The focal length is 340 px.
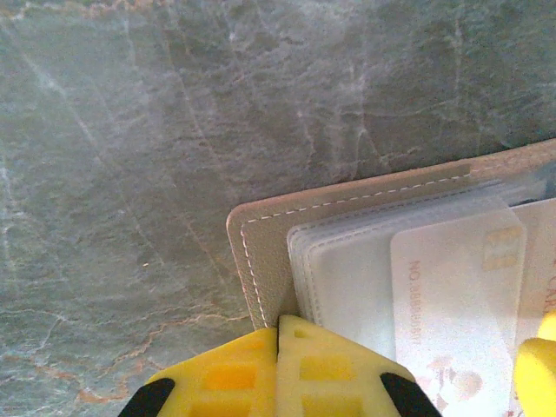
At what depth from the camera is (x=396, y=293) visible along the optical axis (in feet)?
0.285

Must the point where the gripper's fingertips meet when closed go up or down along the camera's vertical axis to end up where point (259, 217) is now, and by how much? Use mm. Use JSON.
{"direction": "up", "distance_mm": 33}

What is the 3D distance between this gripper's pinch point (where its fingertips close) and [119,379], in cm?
4.9

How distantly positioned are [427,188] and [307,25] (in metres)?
0.047

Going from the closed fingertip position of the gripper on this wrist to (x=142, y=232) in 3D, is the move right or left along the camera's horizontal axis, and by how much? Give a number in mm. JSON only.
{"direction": "left", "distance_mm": 32}

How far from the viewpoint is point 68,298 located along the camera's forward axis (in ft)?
0.282

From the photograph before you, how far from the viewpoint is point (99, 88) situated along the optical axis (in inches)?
2.65

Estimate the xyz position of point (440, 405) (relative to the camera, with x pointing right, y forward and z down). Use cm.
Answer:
(5.1, 10.4, 6.0)

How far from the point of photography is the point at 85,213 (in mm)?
77

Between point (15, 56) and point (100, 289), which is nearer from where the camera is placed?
point (15, 56)

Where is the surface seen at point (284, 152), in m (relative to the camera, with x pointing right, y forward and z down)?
(0.002, 0.077, -0.013)

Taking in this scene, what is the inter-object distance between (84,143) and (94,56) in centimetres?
1.8

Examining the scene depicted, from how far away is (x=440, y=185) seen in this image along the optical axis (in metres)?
0.084

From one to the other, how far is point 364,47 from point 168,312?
0.262 ft

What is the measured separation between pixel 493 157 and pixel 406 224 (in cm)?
2.8

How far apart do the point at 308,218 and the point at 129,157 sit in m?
0.043

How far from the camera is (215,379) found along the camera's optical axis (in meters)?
0.071

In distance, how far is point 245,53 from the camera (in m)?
0.068

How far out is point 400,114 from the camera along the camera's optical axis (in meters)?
0.077

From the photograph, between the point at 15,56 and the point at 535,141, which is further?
the point at 535,141

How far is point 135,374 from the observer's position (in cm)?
9.9

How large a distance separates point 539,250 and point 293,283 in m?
0.064

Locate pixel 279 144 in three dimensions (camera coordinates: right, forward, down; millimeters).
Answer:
(1, 76, -14)

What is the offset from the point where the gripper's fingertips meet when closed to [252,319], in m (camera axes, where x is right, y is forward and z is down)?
(-0.007, 0.002, -0.004)
